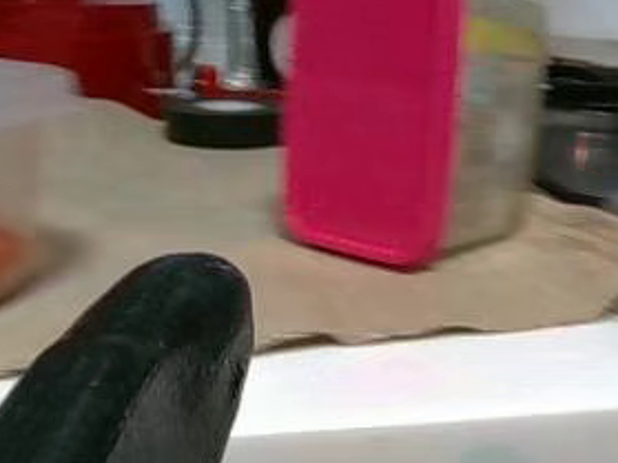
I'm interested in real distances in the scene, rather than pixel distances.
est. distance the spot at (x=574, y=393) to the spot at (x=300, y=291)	88 mm
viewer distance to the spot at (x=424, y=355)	216 mm
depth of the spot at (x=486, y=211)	290 mm
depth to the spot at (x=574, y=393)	196 mm
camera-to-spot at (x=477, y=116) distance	270 mm
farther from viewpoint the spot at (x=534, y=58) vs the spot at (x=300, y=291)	the spot at (x=534, y=58)
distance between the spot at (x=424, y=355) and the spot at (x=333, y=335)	24 mm
